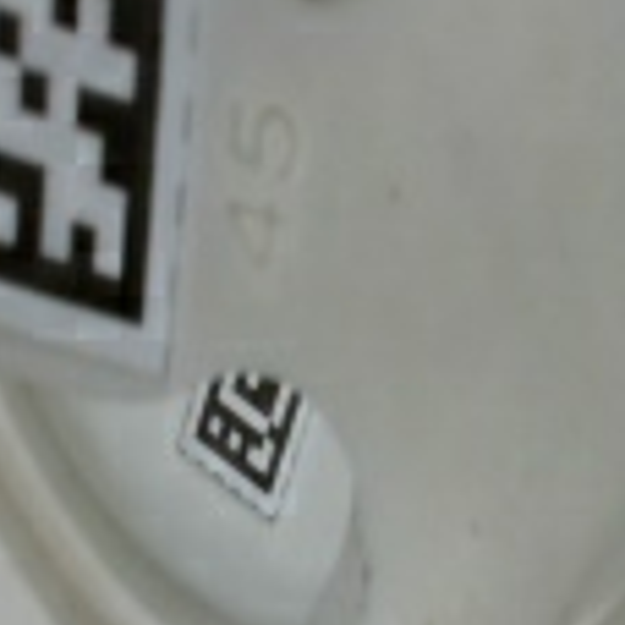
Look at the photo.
What is the direct line distance between the spot at x=600, y=46 and the spot at x=57, y=30?
1: 1.9 inches
2: 1.2 inches
-> 1: 1.9 inches
Depth estimate for the spot at x=556, y=74, please.
1: 5.5 inches
2: 3.2 inches
-> 2: 3.2 inches
Please report the distance between the lens and the spot at x=600, y=46.
1: 3.2 inches
2: 1.7 inches
3: 0.9 inches
-> 1: 3.2 inches
